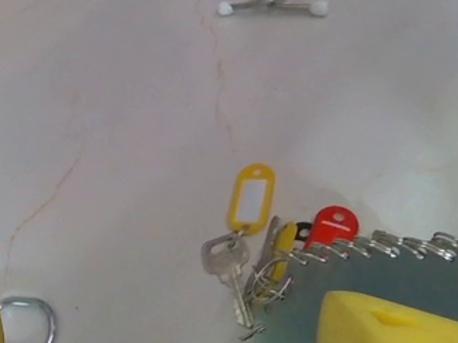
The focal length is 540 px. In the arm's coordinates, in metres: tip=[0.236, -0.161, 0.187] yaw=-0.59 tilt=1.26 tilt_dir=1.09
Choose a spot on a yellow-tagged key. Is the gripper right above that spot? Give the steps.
Yellow-tagged key: at (250, 196)
Going straight down, the gripper lands: below the image
Error right in the image: about -0.001 m
Error up in the image: about 0.149 m
Image right, in the arm's axes = (cos(yaw), sin(yaw)) = (cos(-0.59), sin(-0.59)) = (0.831, -0.556)
Image up, in the arm's axes = (-sin(yaw), cos(yaw)) = (0.556, 0.831)
Move = error right * image right + error up * image up = -0.001 * (0.831, -0.556) + 0.149 * (0.556, 0.831) = (0.082, 0.124) m
Goal = tip + move = (0.236, -0.161) + (0.082, 0.124) = (0.318, -0.037) m
Length of the move = sqrt(0.082^2 + 0.124^2) = 0.149 m
Lined up (within 0.02 m)? 0.149 >= 0.02, so no
